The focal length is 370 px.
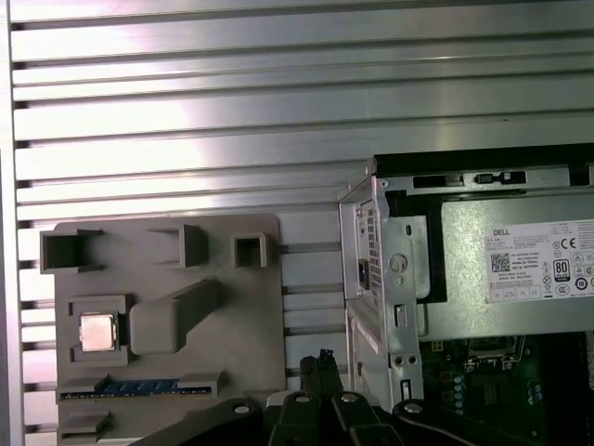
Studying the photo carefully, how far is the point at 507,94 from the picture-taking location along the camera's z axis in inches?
14.49

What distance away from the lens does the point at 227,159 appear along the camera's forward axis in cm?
36.4

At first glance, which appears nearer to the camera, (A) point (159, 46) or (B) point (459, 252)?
(B) point (459, 252)

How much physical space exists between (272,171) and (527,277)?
0.780ft

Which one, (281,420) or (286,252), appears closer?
(281,420)

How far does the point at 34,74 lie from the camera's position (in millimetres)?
368

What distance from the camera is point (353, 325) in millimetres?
306

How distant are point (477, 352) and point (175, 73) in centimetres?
39.6

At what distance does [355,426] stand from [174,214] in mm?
309

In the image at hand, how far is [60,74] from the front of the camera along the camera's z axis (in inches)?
14.48

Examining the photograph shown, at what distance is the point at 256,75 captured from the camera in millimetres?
368

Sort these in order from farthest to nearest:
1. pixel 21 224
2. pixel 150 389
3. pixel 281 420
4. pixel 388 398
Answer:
pixel 21 224 → pixel 150 389 → pixel 388 398 → pixel 281 420

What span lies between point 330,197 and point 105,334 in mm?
249

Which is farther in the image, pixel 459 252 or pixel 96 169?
pixel 96 169

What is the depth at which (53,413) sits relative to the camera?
0.35m

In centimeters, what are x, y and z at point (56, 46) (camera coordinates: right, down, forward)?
(-24.5, -18.3, 36.8)

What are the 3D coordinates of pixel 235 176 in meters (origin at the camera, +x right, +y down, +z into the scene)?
(-0.061, -0.051, 0.364)

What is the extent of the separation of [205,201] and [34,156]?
0.18 meters

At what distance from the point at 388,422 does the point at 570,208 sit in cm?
17.4

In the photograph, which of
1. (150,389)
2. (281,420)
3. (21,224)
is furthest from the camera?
(21,224)

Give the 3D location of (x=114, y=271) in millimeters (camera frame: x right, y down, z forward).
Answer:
(-177, 43, 354)

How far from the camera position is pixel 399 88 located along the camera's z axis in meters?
0.37

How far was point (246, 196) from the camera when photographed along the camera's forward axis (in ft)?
1.19
